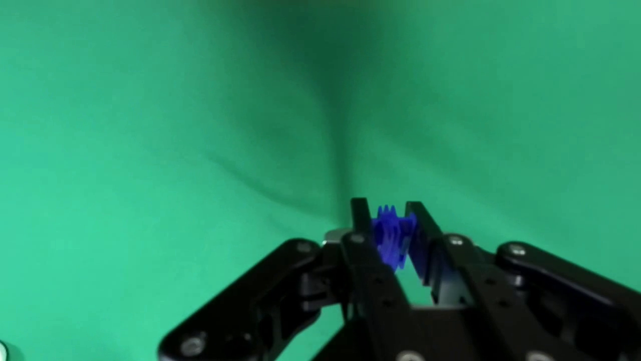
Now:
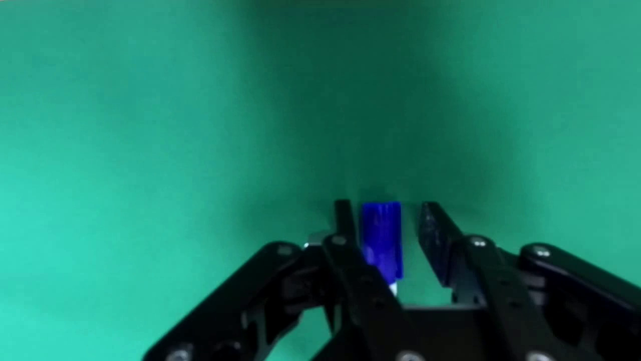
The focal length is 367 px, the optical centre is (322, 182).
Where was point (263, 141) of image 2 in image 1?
[211, 38]
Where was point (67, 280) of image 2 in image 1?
[82, 125]
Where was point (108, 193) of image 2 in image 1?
[108, 68]
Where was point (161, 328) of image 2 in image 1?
[146, 160]
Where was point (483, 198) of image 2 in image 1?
[352, 83]
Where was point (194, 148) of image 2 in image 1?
[166, 40]
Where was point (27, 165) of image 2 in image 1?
[52, 46]
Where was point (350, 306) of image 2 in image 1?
on the gripper
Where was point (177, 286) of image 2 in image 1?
[156, 132]
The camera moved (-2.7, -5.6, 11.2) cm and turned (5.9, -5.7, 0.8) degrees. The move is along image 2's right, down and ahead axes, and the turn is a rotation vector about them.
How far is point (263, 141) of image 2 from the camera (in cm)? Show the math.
Same point in image 1: (211, 38)
Lens distortion: small
With the camera's turn undone = (211, 38) rotated by (-5.9, 5.7, -0.8) degrees = (251, 84)
Shift in y = 84 - 141 = -57 px
Pixels from centre = 84 - 182 = -98 px
Depth = (focal length * move down - pixels from centre * move ahead) / shift = (367 * (-5.6) - (-98) * 11.2) / (-57) = (-2055.2 - (-1097.6)) / (-57) = -957.6 / (-57) = 16.8 cm
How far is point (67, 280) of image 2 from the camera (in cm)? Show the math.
Same point in image 1: (82, 125)
Lens distortion: small
With the camera's turn undone = (82, 125) rotated by (-5.9, 5.7, -0.8) degrees = (133, 168)
Shift in y = 168 - 280 = -112 px
Pixels from centre = 168 - 182 = -14 px
Depth = (focal length * move down - pixels from centre * move ahead) / shift = (367 * (-5.6) - (-14) * 11.2) / (-112) = (-2055.2 - (-156.8)) / (-112) = -1898.4 / (-112) = 16.9 cm
